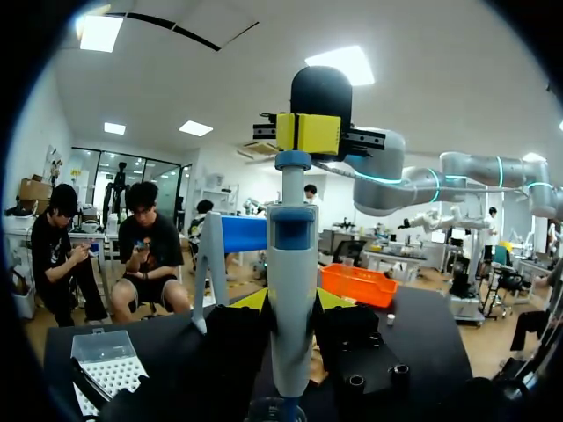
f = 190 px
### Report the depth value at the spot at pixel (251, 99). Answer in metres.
2.26

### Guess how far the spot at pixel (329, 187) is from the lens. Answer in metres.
5.82

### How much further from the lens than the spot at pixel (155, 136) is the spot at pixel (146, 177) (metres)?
0.83

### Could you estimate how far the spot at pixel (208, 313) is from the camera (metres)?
0.42

